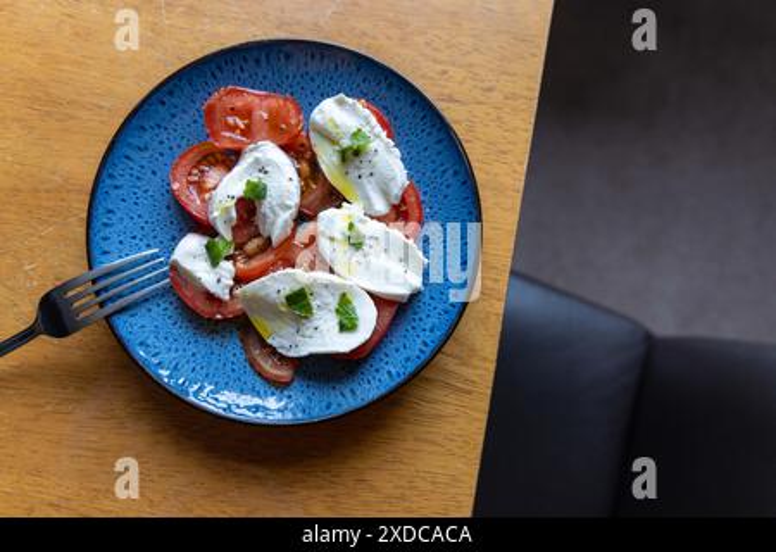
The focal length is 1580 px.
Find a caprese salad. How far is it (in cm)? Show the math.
Position in the image: (297, 228)
Opposite edges: (266, 94), (328, 352)
Span in pixels = √((328 − 266)² + (352 − 94)²) = 265 px
Actual span ≈ 14.9 cm
Depth = focal length × actual span ÷ span in pixels = 1580 × 14.9 ÷ 265 = 88.8 cm
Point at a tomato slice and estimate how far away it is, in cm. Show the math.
Position in the image: (250, 118)
Opposite edges: (206, 116), (302, 119)
Span in pixels = √((302 − 206)² + (119 − 116)²) = 96 px
Actual span ≈ 5.5 cm
Depth = focal length × actual span ÷ span in pixels = 1580 × 5.5 ÷ 96 = 90.5 cm
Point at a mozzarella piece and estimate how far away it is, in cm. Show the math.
Position in the image: (312, 326)
Opposite edges: (240, 301), (375, 323)
Span in pixels = √((375 − 240)² + (323 − 301)²) = 137 px
Actual span ≈ 7.6 cm
Depth = focal length × actual span ÷ span in pixels = 1580 × 7.6 ÷ 137 = 87.6 cm
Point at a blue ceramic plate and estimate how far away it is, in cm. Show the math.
Position in the image: (162, 223)
Opposite edges: (238, 420), (300, 40)
Span in pixels = √((300 − 238)² + (420 − 40)²) = 385 px
Actual span ≈ 21.8 cm
Depth = focal length × actual span ÷ span in pixels = 1580 × 21.8 ÷ 385 = 89.5 cm
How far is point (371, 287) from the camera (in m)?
0.882
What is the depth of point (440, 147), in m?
0.904
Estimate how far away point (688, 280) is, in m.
1.231
